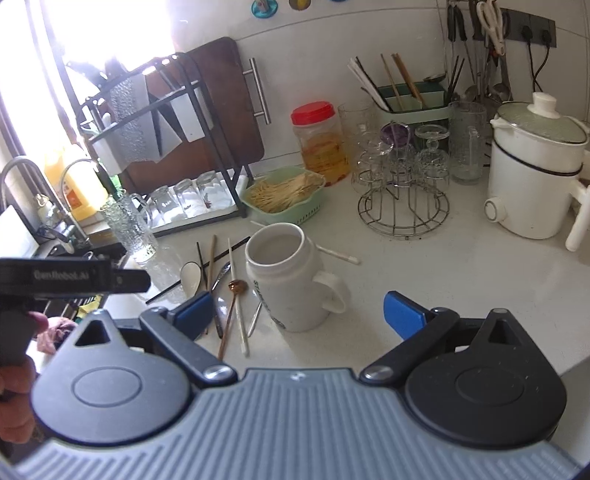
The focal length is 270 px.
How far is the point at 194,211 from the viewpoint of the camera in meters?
0.62

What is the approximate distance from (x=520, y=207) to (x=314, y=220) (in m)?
0.37

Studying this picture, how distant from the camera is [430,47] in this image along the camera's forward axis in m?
0.47

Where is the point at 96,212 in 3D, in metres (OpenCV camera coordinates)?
(-0.749, -0.053, 0.802)

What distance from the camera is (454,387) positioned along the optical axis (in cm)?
4.5

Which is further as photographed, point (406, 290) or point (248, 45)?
point (248, 45)

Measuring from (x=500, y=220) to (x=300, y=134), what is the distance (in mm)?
420

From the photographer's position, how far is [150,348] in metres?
0.08

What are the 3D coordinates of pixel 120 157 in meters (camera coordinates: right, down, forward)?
(-0.399, -0.155, 0.498)

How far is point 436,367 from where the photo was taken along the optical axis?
0.05m

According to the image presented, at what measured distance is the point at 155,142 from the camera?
481 millimetres

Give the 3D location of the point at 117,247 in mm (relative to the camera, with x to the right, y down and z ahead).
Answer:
(-549, 62, 687)

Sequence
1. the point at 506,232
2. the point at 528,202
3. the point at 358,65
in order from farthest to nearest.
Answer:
the point at 358,65, the point at 506,232, the point at 528,202

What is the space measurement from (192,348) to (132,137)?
21.85 inches

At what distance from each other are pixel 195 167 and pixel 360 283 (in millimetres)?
459

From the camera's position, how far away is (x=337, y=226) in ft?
1.59

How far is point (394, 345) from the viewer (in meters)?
0.29

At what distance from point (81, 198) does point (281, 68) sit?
79.7 centimetres

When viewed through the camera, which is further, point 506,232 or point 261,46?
point 261,46

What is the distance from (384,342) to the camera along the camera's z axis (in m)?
0.30

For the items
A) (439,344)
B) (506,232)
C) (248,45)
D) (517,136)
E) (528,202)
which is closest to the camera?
(439,344)

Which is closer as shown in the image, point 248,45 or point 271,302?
point 271,302

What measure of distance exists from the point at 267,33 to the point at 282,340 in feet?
1.91
